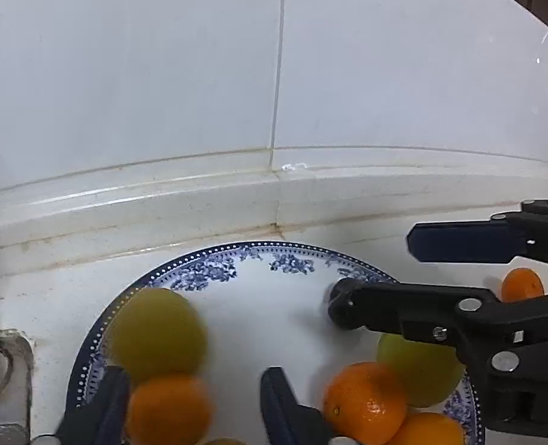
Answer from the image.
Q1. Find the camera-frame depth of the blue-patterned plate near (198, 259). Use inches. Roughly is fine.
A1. 9 inches

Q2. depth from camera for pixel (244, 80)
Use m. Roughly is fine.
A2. 0.23 metres

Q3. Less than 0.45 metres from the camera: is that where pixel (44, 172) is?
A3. Yes

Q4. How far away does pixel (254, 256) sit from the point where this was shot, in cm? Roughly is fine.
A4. 24 centimetres

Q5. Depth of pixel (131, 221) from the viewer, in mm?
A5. 237 millimetres

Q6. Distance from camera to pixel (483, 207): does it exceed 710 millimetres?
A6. No

